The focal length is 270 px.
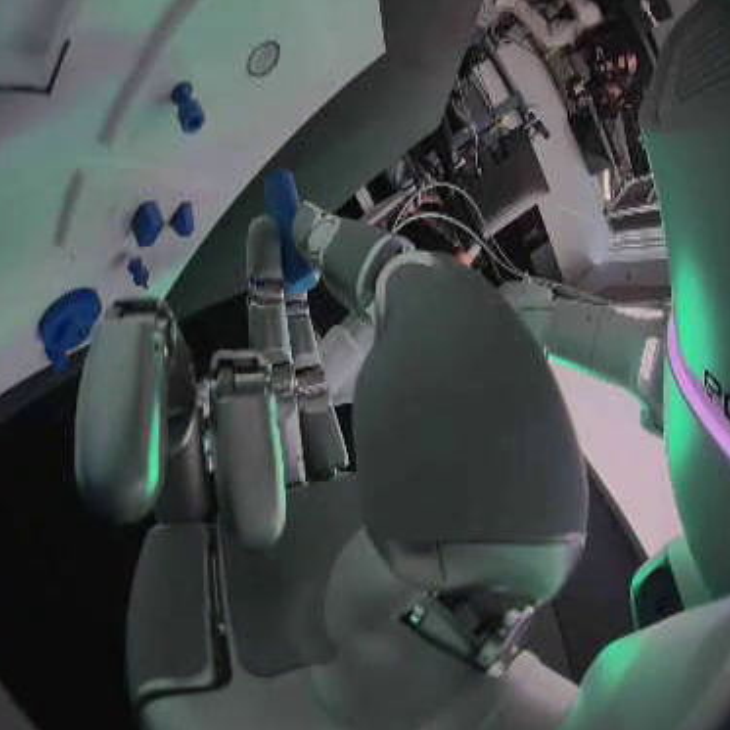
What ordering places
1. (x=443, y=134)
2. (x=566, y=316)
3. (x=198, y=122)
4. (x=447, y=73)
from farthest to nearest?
(x=443, y=134), (x=566, y=316), (x=447, y=73), (x=198, y=122)

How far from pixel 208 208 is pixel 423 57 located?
0.874 ft

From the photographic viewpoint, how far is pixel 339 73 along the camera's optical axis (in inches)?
6.29

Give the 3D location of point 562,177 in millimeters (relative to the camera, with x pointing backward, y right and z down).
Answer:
(-2074, 2173, -1535)

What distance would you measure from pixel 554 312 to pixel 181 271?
21.98 inches

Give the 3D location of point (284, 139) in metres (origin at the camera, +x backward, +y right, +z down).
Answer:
(-0.200, -0.074, -0.167)

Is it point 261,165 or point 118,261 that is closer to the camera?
point 118,261

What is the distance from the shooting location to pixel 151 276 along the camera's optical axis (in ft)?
0.720

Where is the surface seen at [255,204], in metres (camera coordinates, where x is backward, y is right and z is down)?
(-0.280, -0.135, -0.157)

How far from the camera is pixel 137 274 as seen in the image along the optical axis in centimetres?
15.9

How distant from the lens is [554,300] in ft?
1.209

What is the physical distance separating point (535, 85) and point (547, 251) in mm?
1477

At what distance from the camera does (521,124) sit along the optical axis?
102.5cm

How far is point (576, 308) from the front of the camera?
1.110 ft

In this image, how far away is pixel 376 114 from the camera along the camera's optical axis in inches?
10.80

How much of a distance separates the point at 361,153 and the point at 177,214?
0.311 m

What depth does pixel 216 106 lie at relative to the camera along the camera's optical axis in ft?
0.354

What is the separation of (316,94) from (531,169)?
4.795 feet

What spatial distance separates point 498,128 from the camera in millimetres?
1088

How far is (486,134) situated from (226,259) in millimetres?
1449

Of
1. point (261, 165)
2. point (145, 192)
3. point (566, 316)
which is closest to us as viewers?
point (145, 192)

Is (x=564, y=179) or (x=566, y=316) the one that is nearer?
(x=566, y=316)
